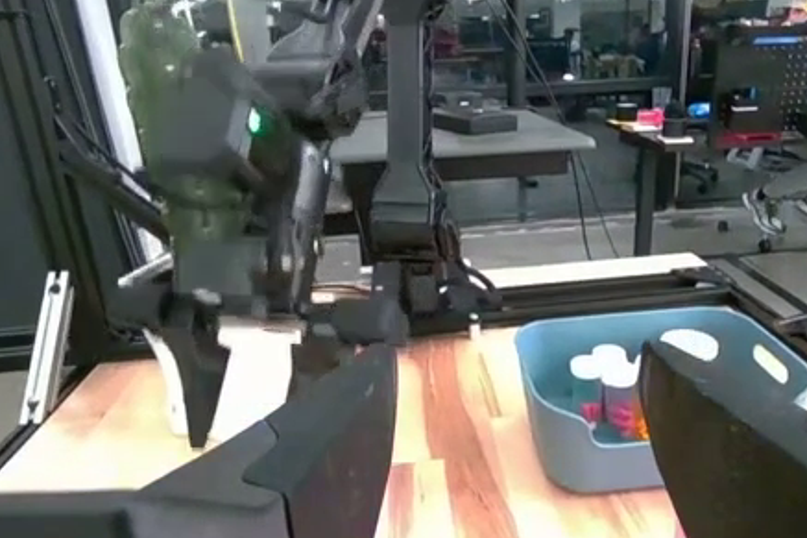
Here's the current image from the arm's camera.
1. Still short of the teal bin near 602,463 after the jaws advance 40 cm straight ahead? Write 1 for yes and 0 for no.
0
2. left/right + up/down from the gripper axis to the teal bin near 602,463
Aligning the claw with the teal bin near 602,463 in the end effector's frame takes 7.9 cm to the right and 21.8 cm down.
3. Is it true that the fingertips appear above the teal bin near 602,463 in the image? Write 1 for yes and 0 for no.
1.
